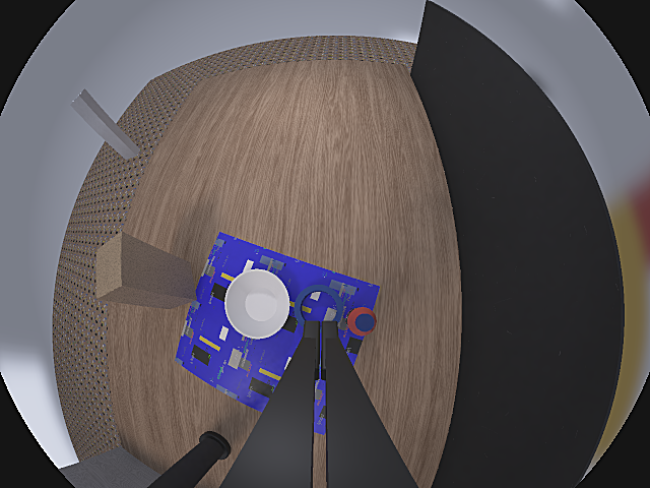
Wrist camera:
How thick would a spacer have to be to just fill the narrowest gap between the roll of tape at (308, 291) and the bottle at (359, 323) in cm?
about 1 centimetre
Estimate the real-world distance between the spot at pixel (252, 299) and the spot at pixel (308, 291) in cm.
about 13 centimetres
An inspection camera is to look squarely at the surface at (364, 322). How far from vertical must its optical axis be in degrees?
about 0°
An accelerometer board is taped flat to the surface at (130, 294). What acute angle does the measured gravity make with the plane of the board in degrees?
about 0°
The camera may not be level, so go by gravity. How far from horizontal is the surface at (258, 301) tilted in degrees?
about 0°
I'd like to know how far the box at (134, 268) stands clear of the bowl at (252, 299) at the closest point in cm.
about 11 centimetres
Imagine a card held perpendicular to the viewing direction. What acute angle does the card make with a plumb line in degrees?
about 72°
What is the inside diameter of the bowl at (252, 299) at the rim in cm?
about 14 centimetres
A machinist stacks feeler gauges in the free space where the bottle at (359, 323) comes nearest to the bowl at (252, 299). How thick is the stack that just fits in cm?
about 12 centimetres
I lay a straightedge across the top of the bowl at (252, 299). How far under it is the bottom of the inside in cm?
about 3 centimetres
